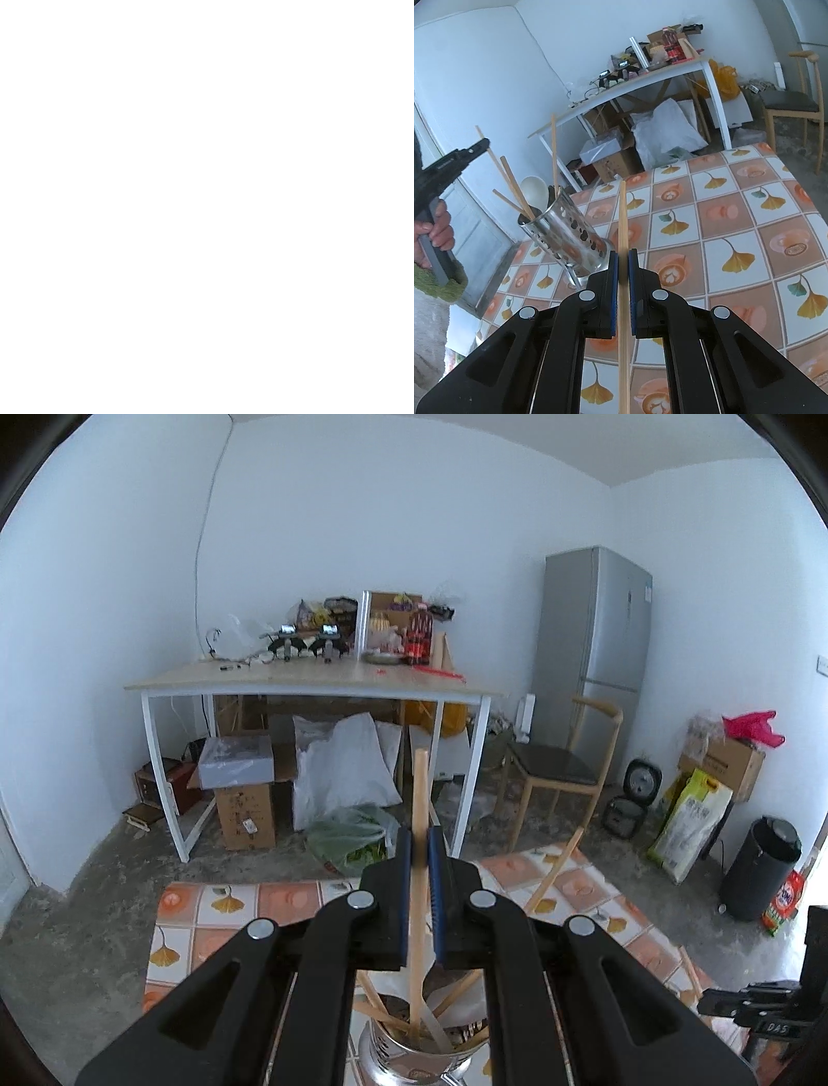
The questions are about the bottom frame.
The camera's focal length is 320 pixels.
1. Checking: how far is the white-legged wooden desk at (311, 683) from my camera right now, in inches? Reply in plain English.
The white-legged wooden desk at (311, 683) appears at a camera distance of 32.0 inches.
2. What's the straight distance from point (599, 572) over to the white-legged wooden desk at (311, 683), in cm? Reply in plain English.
The straight-line distance between point (599, 572) and the white-legged wooden desk at (311, 683) is 175.1 centimeters.
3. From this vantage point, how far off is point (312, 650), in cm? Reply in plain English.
Point (312, 650) is at a depth of 124.5 centimeters.
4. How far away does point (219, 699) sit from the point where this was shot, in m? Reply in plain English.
In camera coordinates, point (219, 699) has a depth of 1.362 meters.
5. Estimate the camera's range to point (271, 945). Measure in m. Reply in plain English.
The distance between the lens and point (271, 945) is 0.058 meters.
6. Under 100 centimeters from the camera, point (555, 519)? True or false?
false
